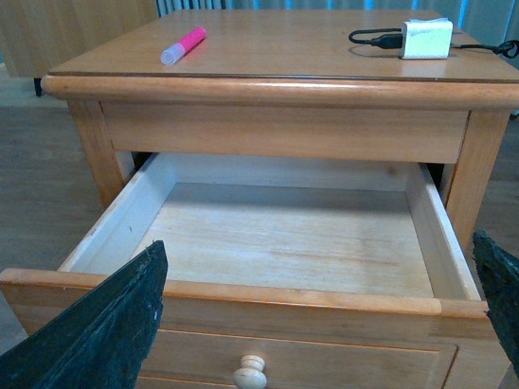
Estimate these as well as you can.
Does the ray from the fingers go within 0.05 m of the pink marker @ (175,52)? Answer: no
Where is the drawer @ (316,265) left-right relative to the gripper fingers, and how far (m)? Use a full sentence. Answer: The lateral offset of the drawer @ (316,265) from the gripper fingertips is 0.027 m to the right.
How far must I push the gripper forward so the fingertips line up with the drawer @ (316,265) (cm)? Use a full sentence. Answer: Along where the gripper points, the separation between its tips and the drawer @ (316,265) is 23.3 cm.
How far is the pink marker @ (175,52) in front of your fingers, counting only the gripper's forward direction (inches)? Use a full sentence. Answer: The forward distance from the fingertips along the gripper's pointing direction to the pink marker @ (175,52) is 13.0 in.
